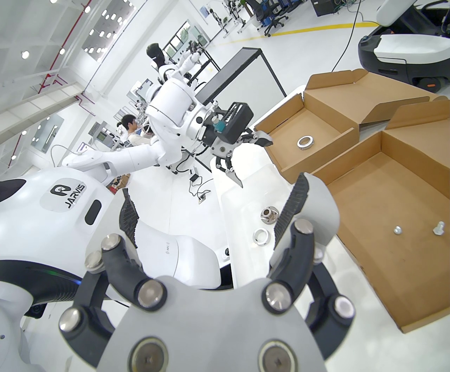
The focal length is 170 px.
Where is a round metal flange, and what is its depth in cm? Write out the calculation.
Location: (310, 141)
Edges: (298, 146), (313, 138)
Apparent span = √((313 - 298)² + (146 - 138)²) = 17 px
Actual span ≈ 5.2 cm
Depth = focal length × actual span / apparent span = 170 × 5.2 / 17 = 52.0 cm
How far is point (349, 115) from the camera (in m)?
0.44
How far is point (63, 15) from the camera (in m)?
3.66
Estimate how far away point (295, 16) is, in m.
3.45
